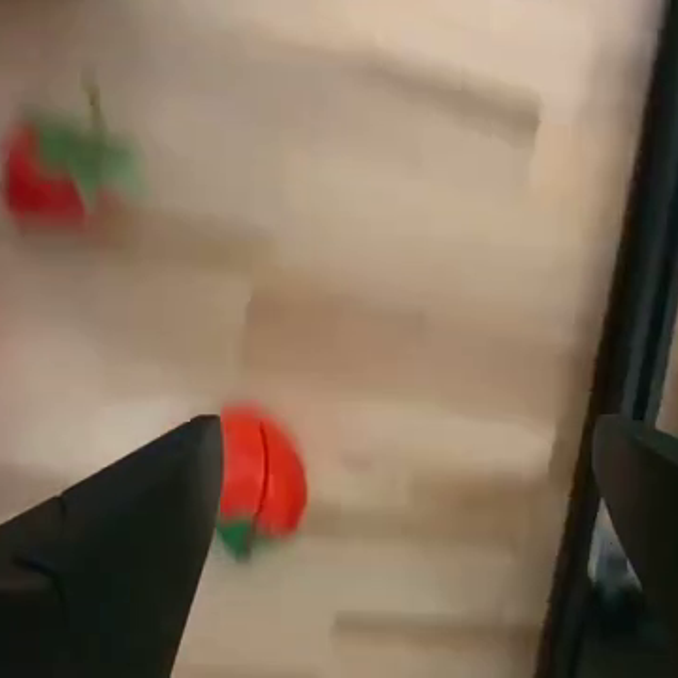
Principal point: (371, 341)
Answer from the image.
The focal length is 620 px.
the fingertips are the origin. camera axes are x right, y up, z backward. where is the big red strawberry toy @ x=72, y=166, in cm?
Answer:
-10.2, 7.1, -7.9
